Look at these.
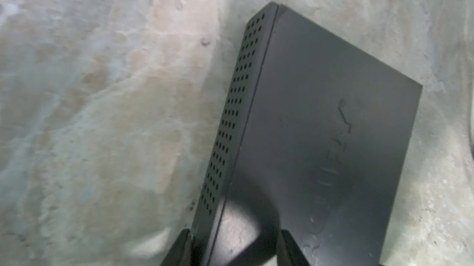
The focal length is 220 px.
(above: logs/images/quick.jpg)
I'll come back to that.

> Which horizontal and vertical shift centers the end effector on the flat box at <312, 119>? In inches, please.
right: 1.5 inches; up: 1.7 inches
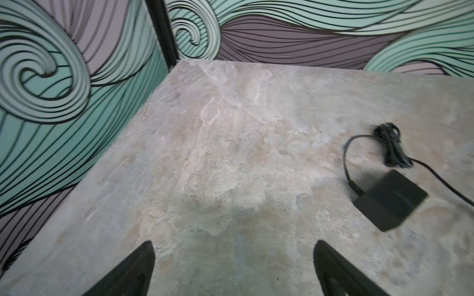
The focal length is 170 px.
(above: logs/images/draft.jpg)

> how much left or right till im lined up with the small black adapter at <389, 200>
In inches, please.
right: 5.9 inches
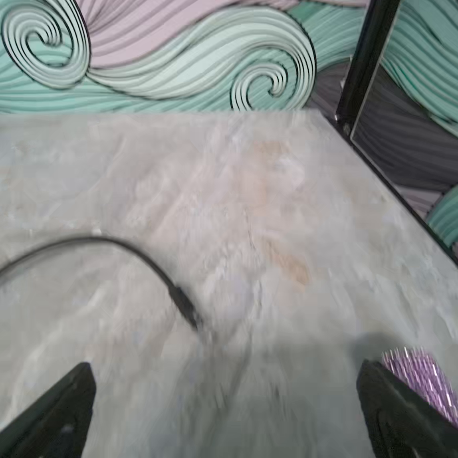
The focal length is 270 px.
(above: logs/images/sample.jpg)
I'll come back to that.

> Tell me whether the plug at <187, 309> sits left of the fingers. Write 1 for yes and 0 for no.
1
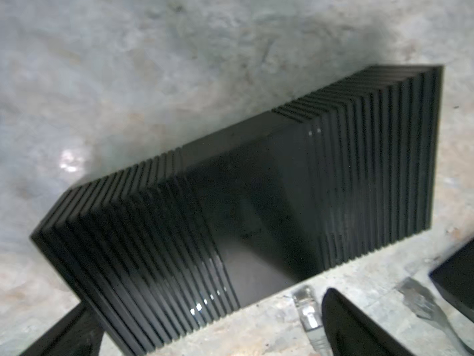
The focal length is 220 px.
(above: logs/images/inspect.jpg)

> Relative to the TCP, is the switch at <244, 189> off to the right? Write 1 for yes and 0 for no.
1
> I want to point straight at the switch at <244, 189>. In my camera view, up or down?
up
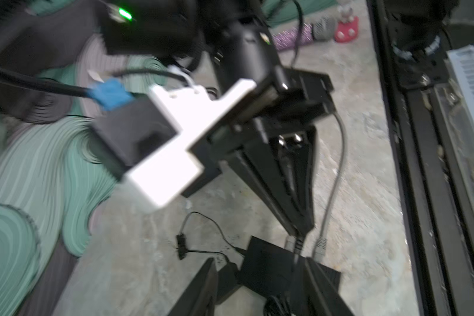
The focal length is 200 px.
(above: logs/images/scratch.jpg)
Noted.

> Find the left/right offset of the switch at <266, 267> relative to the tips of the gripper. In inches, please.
right: 0.6 inches
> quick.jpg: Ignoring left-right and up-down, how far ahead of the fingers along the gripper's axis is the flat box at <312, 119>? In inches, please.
1.0 inches
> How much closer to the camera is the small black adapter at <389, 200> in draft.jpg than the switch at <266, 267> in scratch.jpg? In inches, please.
5.4 inches
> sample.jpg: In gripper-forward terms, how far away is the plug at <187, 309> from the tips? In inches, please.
3.4 inches
